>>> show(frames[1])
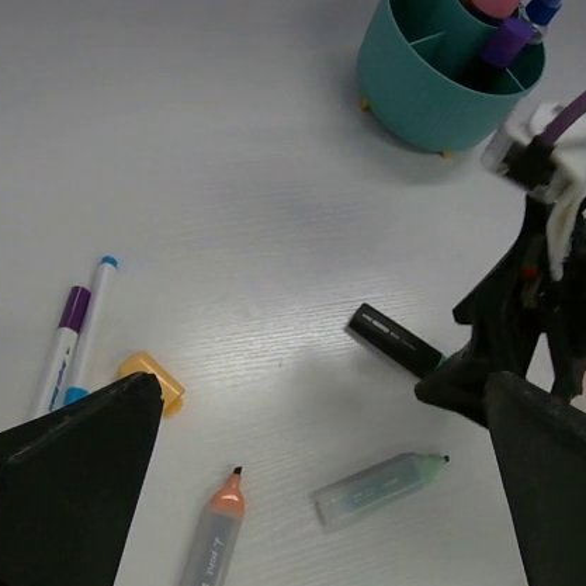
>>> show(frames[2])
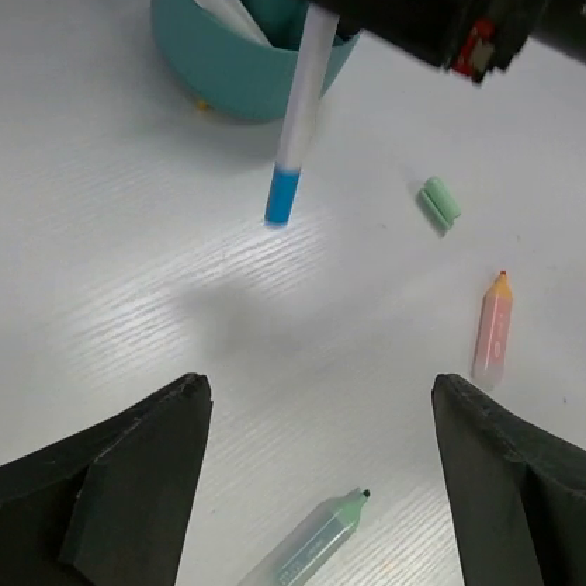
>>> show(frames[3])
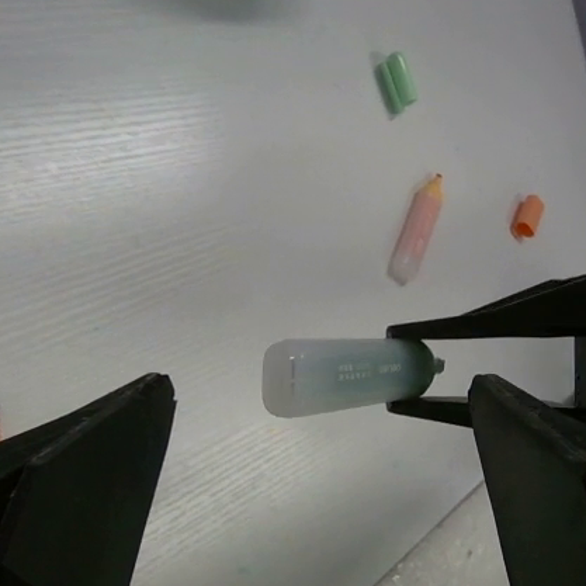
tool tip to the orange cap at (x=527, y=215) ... 45 cm
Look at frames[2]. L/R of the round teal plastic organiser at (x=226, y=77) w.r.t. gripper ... left
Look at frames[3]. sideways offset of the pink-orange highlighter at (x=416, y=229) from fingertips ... right: 7 cm
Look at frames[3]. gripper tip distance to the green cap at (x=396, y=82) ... 35 cm
